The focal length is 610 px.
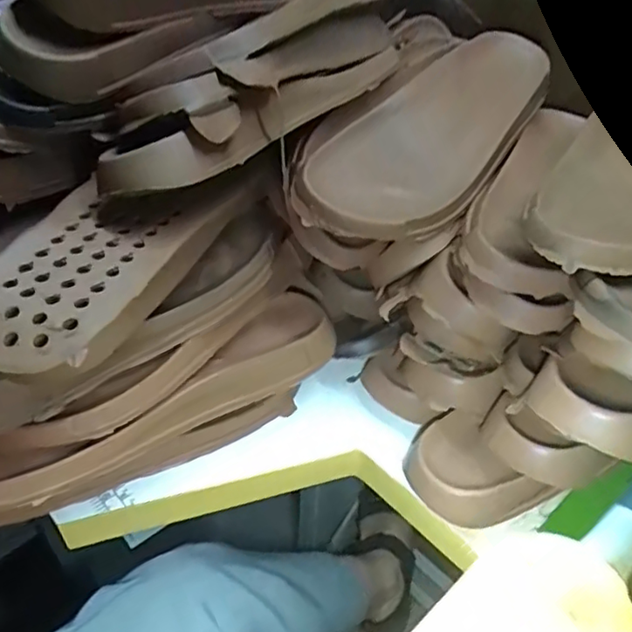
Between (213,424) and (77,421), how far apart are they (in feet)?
0.373

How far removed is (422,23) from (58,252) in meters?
0.455

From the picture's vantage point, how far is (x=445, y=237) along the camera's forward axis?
45.8cm

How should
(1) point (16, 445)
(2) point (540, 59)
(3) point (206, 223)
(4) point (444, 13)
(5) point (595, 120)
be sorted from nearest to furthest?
(1) point (16, 445)
(3) point (206, 223)
(5) point (595, 120)
(2) point (540, 59)
(4) point (444, 13)

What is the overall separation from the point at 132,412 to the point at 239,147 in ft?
0.606

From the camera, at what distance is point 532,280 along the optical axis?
0.395 metres

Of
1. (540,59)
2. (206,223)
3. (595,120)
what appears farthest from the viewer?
(540,59)

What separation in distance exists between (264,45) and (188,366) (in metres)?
0.227

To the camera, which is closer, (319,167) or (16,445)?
(16,445)

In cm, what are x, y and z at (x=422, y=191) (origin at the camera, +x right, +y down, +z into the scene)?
(7.8, -9.2, 44.7)

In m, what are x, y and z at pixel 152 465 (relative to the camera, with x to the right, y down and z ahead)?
(-0.122, 0.111, 0.451)

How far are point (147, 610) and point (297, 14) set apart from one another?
0.481m

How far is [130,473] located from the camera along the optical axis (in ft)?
1.450

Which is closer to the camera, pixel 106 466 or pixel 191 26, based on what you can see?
pixel 106 466

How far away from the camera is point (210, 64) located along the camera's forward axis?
1.313ft

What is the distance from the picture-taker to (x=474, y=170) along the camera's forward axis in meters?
0.470

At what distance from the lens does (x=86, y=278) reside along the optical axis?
343mm

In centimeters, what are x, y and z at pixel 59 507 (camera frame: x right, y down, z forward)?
(-18.1, 13.5, 42.9)

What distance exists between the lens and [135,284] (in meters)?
0.343

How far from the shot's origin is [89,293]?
0.334 metres

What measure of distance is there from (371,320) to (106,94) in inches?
10.65

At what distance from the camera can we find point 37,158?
1.423 ft

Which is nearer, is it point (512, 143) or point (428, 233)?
point (428, 233)
